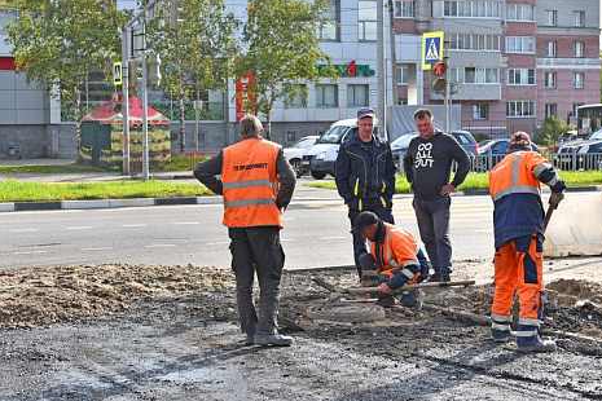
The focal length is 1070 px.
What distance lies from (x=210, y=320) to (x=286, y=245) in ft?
20.1

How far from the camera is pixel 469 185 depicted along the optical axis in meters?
27.9

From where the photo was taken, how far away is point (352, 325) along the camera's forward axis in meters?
8.66

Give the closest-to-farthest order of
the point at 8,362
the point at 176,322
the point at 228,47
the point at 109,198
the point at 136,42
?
1. the point at 8,362
2. the point at 176,322
3. the point at 109,198
4. the point at 136,42
5. the point at 228,47

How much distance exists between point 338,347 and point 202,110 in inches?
1850

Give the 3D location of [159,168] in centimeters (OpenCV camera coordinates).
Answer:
(-495, -111, 3734)

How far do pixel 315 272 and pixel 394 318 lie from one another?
9.56ft

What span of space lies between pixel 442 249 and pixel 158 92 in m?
42.1

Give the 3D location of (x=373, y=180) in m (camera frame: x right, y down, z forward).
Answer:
(0.71, -0.20, 10.53)

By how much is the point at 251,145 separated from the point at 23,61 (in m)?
36.4

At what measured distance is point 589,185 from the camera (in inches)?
1133

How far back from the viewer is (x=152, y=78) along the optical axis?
27480 mm

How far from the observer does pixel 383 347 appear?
25.4ft

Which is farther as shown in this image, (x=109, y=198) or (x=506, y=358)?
(x=109, y=198)

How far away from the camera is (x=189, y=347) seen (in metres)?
7.82

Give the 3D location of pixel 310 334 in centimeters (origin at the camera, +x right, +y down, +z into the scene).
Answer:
(7, 104, 834)

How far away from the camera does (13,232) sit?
55.1 feet

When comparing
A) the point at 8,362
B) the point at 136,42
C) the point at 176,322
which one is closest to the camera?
the point at 8,362

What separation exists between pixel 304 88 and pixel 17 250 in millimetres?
35829

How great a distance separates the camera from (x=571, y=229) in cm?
1400

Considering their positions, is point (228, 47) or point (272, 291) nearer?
point (272, 291)

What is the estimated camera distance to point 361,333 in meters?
8.33

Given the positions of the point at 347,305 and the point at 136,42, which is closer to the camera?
the point at 347,305
